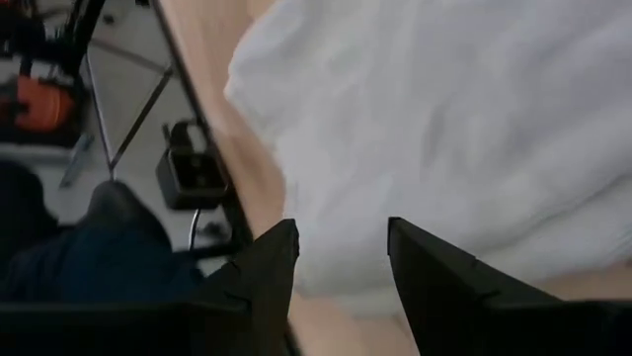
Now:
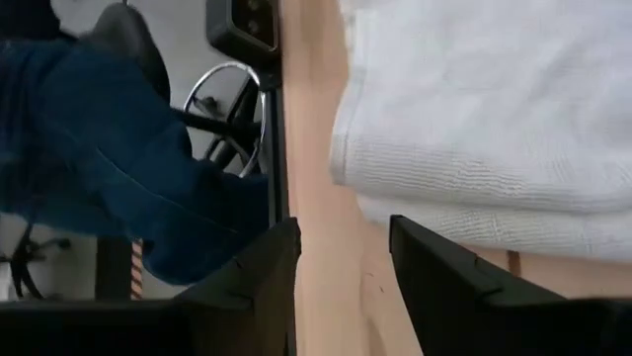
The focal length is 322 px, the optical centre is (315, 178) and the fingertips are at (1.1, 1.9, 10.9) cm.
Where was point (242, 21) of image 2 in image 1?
[190, 180]
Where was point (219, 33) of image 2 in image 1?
[174, 197]
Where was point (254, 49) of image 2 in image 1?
[207, 198]
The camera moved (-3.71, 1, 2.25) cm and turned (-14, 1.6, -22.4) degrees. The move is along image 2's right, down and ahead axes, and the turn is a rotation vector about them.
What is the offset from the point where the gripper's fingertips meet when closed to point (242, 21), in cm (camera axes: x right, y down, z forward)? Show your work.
Match in image 1: (190, 180)
Lens distortion: small
With the camera's turn undone = (190, 180) rotated by (14, -1.6, 22.4) degrees = (198, 48)
Shift in x = 198 - 242 = -44 px
Pixels from centre = 198 - 315 = -117 px
Depth = (focal length * move right - pixels from centre * move ahead) / shift = (322 * (-3.71) - (-117) * 2.25) / (-44) = (-1194.62 - (-263.25)) / (-44) = -931.37 / (-44) = 21.2 cm
Right of the camera = (x - centre x) * depth / focal length = (242 - 315) * 21.2 / 322 = -4.8 cm
Down from the camera = (y - centre y) * depth / focal length = (21 - 178) * 21.2 / 322 = -10.3 cm
Offset = (right, down, depth) - fingertips = (-4.8, -10.3, 21.2) - (1.1, 1.9, 10.9) = (-5.9, -12.2, 10.3) cm
Between the fingers? no
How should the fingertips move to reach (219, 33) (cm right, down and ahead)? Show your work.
Match in image 1: (174, 197)
Lens distortion: small
With the camera's turn undone = (174, 197) rotated by (14, -1.6, 22.4) degrees = (177, 59)
Shift in x = 177 - 219 = -42 px
Pixels from centre = 177 - 315 = -138 px
Depth = (focal length * move right - pixels from centre * move ahead) / shift = (322 * (-3.71) - (-138) * 2.25) / (-42) = (-1194.62 - (-310.5)) / (-42) = -884.12 / (-42) = 21.1 cm
Right of the camera = (x - centre x) * depth / focal length = (219 - 315) * 21.1 / 322 = -6.3 cm
Down from the camera = (y - centre y) * depth / focal length = (33 - 178) * 21.1 / 322 = -9.5 cm
Offset = (right, down, depth) - fingertips = (-6.3, -9.5, 21.1) - (1.1, 1.9, 10.9) = (-7.4, -11.4, 10.2) cm
Between the fingers? no
